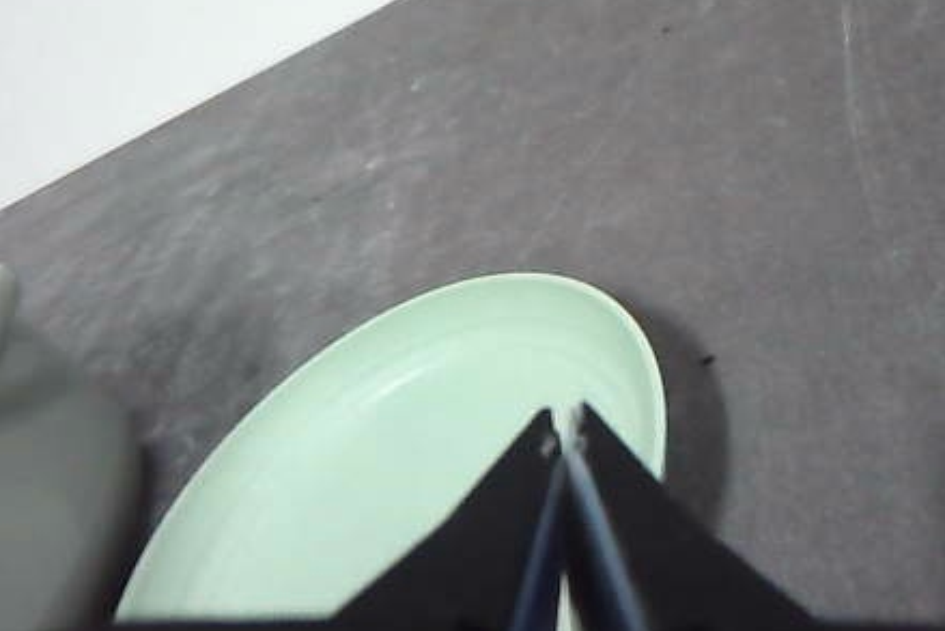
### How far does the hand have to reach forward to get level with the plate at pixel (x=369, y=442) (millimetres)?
~193 millimeters

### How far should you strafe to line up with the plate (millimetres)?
left 72 millimeters

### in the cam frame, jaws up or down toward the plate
down

